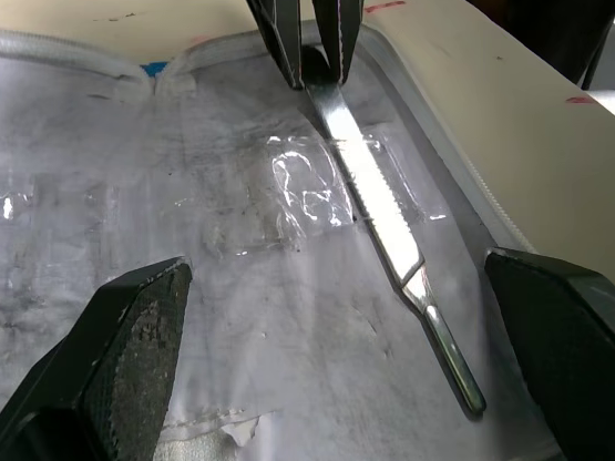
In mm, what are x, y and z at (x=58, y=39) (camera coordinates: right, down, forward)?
(-92, -71, 157)

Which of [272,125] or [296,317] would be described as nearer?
[296,317]

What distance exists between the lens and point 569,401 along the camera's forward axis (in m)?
0.070

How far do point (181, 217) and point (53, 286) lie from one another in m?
0.033

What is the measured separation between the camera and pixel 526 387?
3.39 inches

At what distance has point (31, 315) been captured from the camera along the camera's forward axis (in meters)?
0.092

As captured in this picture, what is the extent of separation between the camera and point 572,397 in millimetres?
69

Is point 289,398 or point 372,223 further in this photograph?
point 372,223

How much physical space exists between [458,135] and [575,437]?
0.087 meters

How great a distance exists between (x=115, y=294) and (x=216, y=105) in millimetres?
88

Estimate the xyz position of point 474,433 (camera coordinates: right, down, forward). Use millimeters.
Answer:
(31, 37, 81)

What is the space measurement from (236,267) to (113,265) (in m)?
0.029

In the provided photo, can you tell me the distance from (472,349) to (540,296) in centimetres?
2.0

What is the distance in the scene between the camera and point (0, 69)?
0.143m

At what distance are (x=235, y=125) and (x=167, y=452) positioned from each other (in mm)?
93

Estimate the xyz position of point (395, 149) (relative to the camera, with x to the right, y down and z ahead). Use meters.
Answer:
(0.025, -0.024, 0.127)

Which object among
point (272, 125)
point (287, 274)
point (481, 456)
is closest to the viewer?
point (481, 456)

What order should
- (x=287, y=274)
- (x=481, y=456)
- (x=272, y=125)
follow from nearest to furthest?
(x=481, y=456)
(x=287, y=274)
(x=272, y=125)

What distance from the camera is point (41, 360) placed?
6.4 centimetres

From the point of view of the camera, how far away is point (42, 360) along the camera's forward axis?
64 mm

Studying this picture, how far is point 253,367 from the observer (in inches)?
3.54

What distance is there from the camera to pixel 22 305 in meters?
0.093
